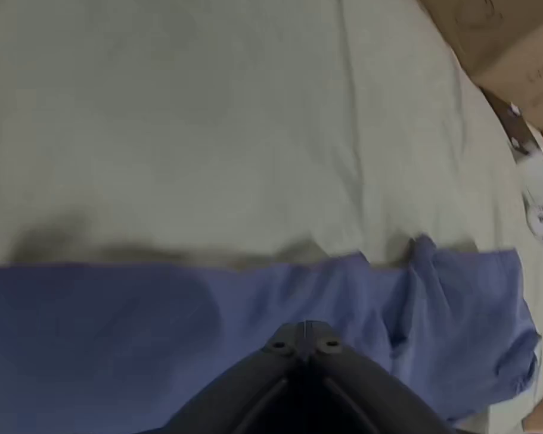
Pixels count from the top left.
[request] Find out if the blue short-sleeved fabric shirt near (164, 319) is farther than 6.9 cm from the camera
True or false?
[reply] True.
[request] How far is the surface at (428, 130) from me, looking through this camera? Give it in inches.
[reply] Approx. 15.1 in.
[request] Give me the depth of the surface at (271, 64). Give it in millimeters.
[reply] Approx. 285 mm.
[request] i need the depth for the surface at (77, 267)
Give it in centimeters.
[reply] Approx. 14.9 cm.
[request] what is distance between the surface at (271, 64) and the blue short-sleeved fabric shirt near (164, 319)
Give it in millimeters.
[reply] Approx. 233 mm.
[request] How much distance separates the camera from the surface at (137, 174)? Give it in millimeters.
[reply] Approx. 189 mm.
